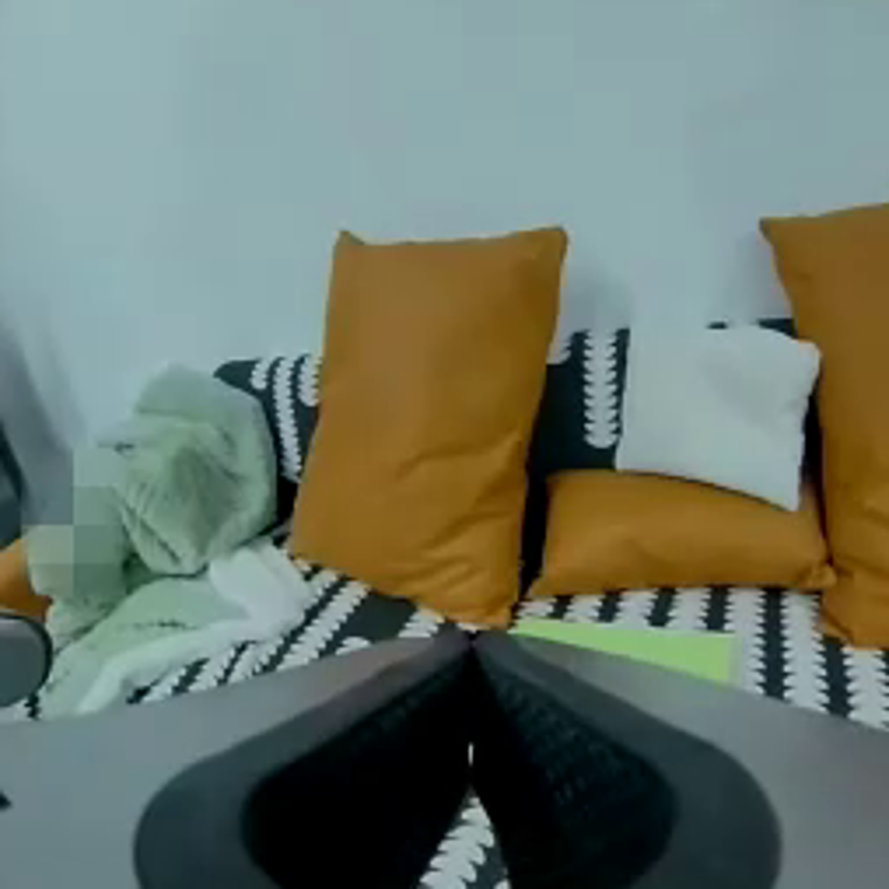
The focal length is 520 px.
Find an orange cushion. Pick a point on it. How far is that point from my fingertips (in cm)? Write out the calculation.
Where the fingertips would meet: at (439, 628), depth ≈ 10.7 cm
Orange cushion: at (435, 330), depth ≈ 65.9 cm
Ahead = object depth − fingertip depth = 65.9 − 10.7 = 55.2 cm
Right of the fingertips ≈ -3.9 cm
Down from the fingertips ≈ -11.6 cm
Straight-line distance = √(ahead² + right² + down²) = √(55.2² + (-3.9)² + (-11.6)²) = 56.5 cm
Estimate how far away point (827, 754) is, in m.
0.055
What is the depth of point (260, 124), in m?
0.851
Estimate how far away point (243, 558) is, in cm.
80.4
